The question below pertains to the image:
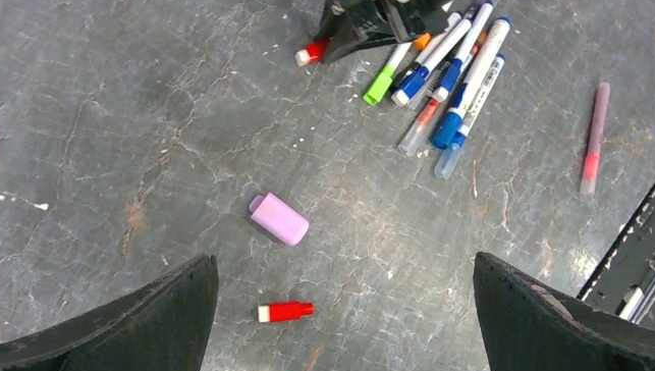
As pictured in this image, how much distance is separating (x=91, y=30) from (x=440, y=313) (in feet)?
1.134

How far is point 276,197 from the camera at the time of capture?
12.92 inches

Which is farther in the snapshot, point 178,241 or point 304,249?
point 304,249

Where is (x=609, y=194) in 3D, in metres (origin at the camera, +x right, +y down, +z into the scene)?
(0.290, 0.009, 0.436)

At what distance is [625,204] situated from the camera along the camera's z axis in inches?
17.34

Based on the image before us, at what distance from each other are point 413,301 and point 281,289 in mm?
112

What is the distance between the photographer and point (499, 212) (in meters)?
0.397

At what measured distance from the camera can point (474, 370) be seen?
37.2 cm

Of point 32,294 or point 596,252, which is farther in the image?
point 596,252

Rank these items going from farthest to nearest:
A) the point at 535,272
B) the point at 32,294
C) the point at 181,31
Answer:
1. the point at 535,272
2. the point at 181,31
3. the point at 32,294

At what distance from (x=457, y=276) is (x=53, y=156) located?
32.3 cm

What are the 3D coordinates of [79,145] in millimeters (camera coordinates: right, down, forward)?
(-170, -27, 311)

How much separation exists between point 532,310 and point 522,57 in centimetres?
38.9

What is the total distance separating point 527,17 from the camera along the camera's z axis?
1.414ft

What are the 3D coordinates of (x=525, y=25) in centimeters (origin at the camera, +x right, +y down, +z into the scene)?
(19.4, -15.6, 43.0)

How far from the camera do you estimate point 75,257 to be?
0.302 meters

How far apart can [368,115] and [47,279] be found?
0.860 feet

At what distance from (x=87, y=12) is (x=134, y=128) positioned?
87mm

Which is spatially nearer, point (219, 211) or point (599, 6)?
point (219, 211)

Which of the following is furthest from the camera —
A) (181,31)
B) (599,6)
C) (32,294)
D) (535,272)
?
(599,6)

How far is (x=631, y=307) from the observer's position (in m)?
0.426

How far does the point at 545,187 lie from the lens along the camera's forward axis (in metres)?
0.414

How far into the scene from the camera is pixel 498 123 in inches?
16.03
